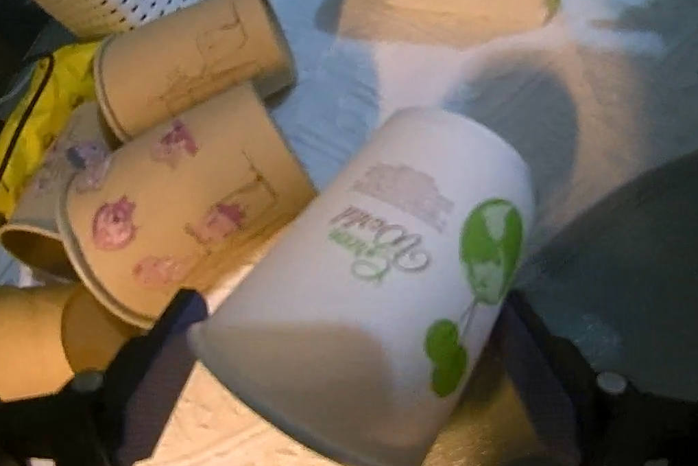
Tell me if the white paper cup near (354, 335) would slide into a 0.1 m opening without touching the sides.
yep
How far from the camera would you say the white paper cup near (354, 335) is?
79 mm
